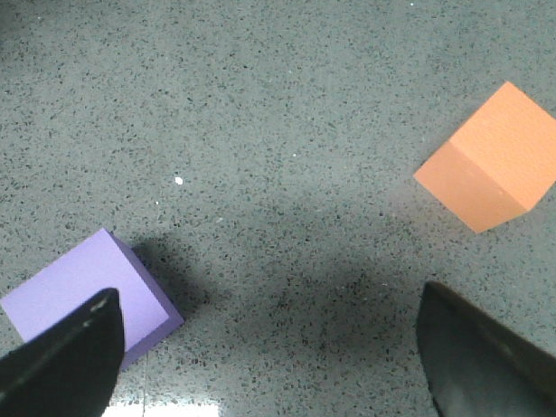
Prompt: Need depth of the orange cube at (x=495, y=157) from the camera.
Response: About 26.4 centimeters from the camera.

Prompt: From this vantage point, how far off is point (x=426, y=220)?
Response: Maybe 31.5 centimeters.

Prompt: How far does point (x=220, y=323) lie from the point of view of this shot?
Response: About 28.5 centimeters.

